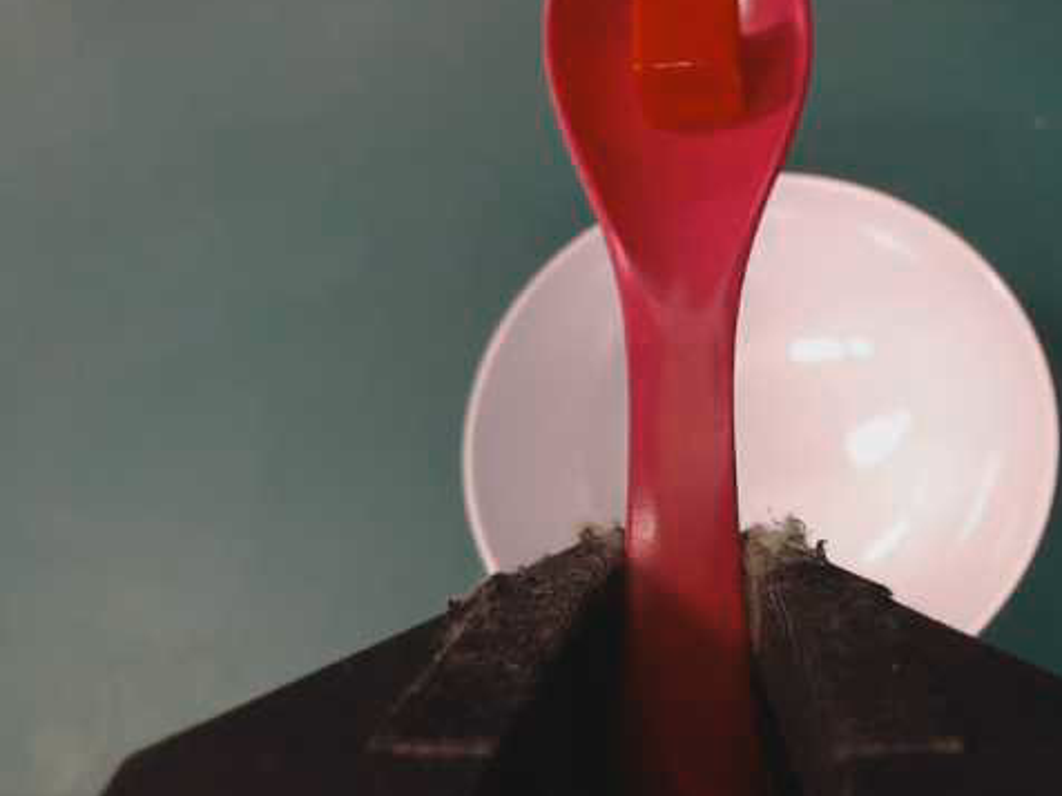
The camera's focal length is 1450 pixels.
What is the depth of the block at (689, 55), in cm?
17.0
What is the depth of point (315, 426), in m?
0.481
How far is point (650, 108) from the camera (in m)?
0.171
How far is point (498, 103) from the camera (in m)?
0.518
